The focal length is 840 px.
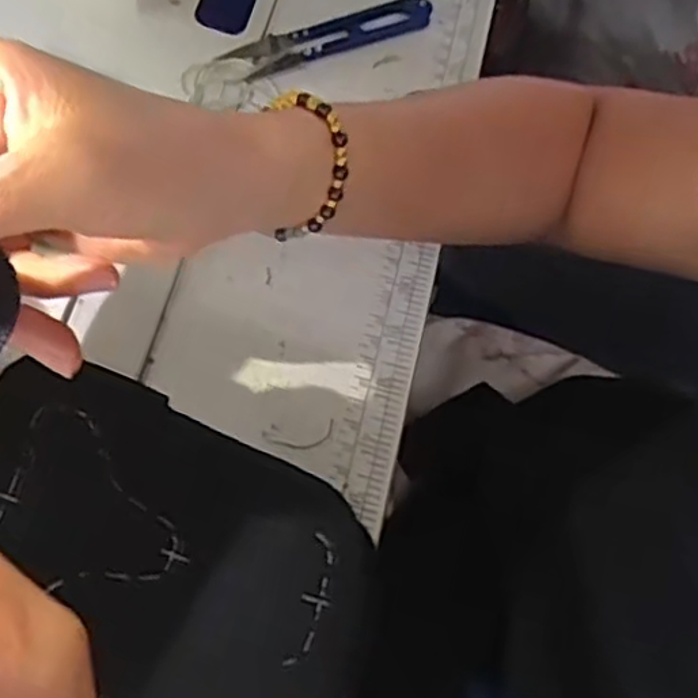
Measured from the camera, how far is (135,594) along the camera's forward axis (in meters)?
0.274

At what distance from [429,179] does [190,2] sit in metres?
0.200

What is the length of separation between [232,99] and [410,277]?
130 millimetres

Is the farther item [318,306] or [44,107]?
[318,306]

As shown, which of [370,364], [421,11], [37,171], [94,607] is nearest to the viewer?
[37,171]

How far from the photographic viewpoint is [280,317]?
0.384m

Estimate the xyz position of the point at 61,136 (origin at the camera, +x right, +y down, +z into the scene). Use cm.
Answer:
(-6.7, -5.0, 18.6)

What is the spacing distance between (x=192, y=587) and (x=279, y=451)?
0.094 m

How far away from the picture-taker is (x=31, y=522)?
10.73 inches

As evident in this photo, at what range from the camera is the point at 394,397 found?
0.379 metres

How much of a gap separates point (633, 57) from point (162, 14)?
32.1 centimetres

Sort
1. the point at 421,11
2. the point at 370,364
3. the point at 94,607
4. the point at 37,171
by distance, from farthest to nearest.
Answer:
the point at 421,11 > the point at 370,364 > the point at 94,607 > the point at 37,171

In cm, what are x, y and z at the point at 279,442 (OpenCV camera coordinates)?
(-3.1, 3.9, 36.5)

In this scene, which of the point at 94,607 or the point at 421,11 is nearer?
the point at 94,607

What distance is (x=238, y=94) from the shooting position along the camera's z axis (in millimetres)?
418

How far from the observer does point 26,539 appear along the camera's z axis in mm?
271

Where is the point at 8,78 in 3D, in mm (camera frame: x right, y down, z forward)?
(-84, -67, 194)

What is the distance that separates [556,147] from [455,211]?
1.99 inches

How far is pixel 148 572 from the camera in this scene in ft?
0.907

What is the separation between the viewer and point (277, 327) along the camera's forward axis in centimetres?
38.2

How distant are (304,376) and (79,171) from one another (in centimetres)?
20.2

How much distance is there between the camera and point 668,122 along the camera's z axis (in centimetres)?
35.5

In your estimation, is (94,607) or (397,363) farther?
(397,363)
